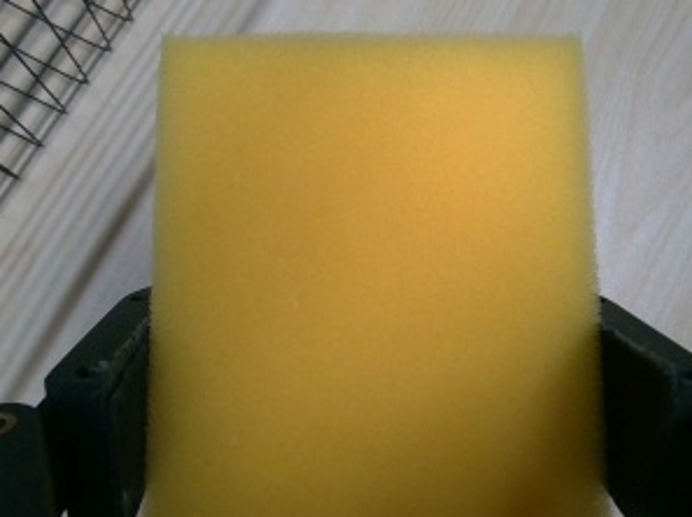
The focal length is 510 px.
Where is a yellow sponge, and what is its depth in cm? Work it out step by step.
Location: (373, 413)
Edge pixels: (154, 296), (592, 296)
Size in pixels = 592 - 154 = 438 px
Real size ≈ 6.5 cm
Distance from the camera = focal length × real size / size in pixels = 510 × 6.5 / 438 = 7.6 cm
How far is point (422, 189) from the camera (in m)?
0.074
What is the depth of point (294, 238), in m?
0.074
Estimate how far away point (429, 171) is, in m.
0.075
